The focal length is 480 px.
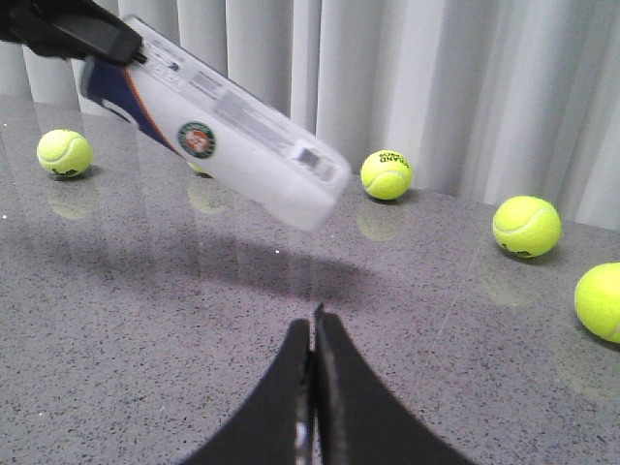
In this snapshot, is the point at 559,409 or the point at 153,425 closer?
the point at 153,425

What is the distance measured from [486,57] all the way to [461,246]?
259 mm

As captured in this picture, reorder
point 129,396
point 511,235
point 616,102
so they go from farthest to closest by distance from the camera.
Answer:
point 616,102, point 511,235, point 129,396

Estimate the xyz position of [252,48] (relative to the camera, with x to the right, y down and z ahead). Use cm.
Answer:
(-8.4, -26.6, 74.0)

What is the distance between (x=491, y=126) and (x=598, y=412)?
0.411m

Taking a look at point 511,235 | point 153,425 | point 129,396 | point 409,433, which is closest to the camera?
point 409,433

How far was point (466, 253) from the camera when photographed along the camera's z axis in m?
0.541

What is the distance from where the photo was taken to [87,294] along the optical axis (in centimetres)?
44.6

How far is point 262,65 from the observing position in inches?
29.44

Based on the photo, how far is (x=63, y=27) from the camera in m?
0.311

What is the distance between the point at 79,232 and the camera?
0.548m

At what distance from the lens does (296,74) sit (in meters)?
0.722

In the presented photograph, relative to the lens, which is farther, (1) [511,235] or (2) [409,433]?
(1) [511,235]

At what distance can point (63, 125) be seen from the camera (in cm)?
90.2

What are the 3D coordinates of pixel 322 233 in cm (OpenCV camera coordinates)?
(1.8, 1.5, 56.8)

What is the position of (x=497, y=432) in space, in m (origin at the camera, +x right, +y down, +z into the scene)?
(0.129, 0.143, 0.327)

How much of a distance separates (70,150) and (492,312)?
1.845ft

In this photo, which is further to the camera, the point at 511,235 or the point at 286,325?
the point at 511,235

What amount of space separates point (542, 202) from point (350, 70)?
12.62 inches

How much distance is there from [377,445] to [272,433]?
0.049 feet

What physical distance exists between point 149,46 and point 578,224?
1.817ft

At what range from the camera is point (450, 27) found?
1.971 ft

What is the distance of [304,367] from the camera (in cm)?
8.9
